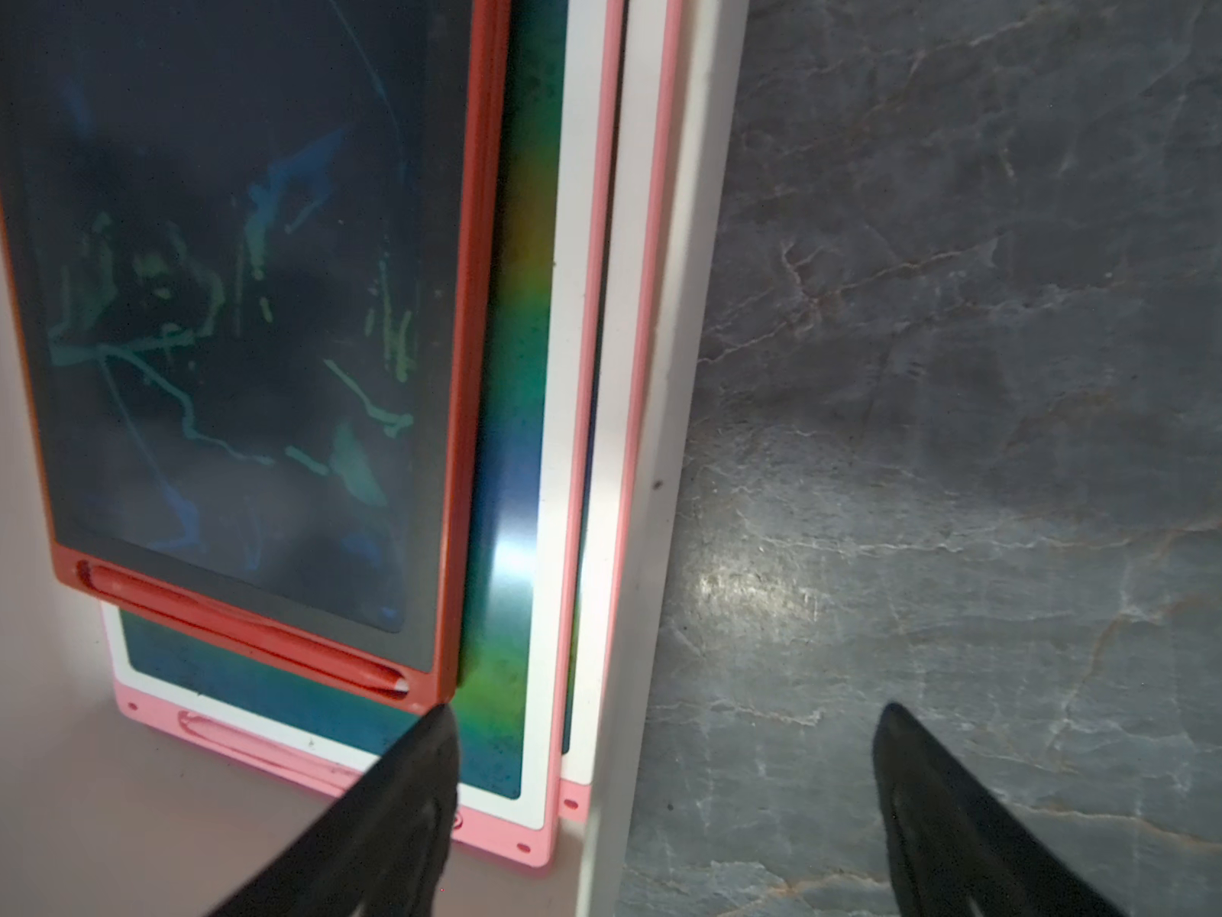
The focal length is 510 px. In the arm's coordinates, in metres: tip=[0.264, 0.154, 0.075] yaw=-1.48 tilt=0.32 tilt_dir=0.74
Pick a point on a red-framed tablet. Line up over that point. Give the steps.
Red-framed tablet: at (243, 157)
Where the gripper would land: (709, 574)
Offset right in the picture ≈ -0.112 m
Offset up in the picture ≈ 0.107 m
Picture right, in the arm's axes = (cos(yaw), sin(yaw)) = (cos(-1.48), sin(-1.48)) = (0.091, -0.996)
Picture up, in the arm's axes = (-sin(yaw), cos(yaw)) = (0.996, 0.091)
Move = offset right · picture right + offset up · picture up = -0.112 · (0.091, -0.996) + 0.107 · (0.996, 0.091) = (0.096, 0.121) m
New position = tip + move = (0.264, 0.154) + (0.096, 0.121) = (0.360, 0.275) m
Length of the move = √(0.096² + 0.121²) = 0.154 m
Lined up already (within 0.02 m)? 0.154 ≥ 0.02, so no
